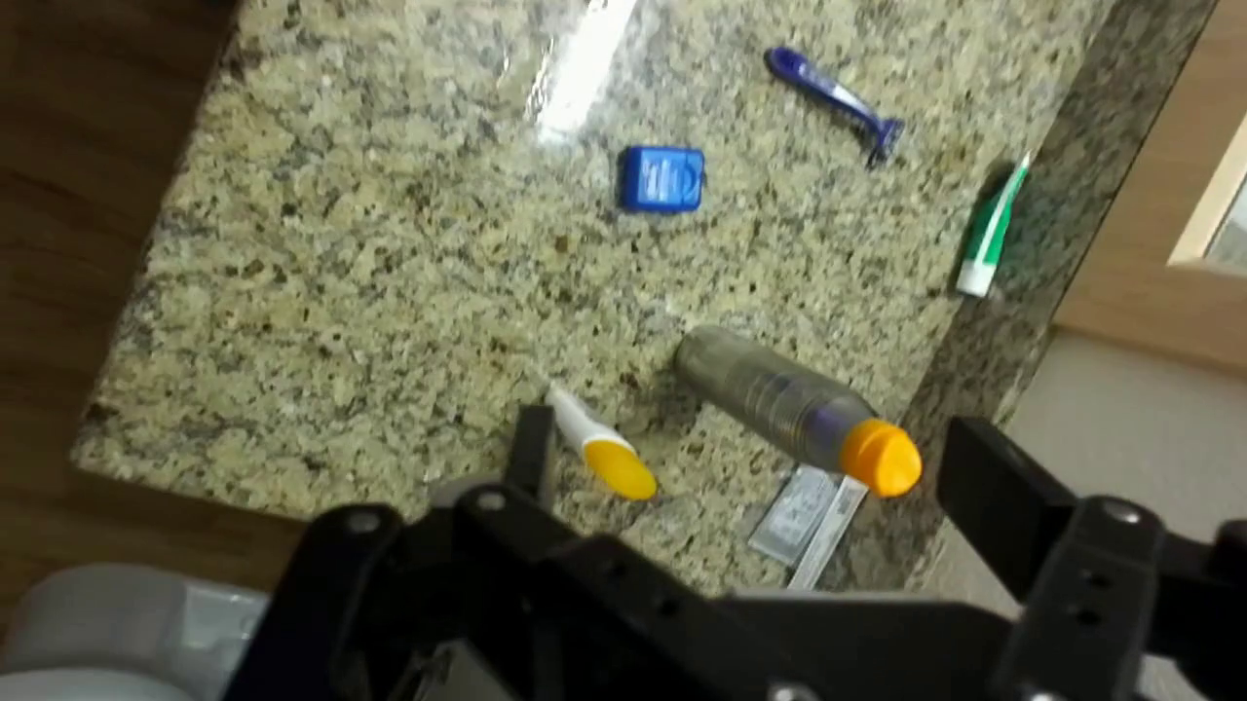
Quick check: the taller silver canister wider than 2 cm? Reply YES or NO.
YES

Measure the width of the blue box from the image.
5.6 cm

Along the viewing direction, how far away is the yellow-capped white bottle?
40.1 cm

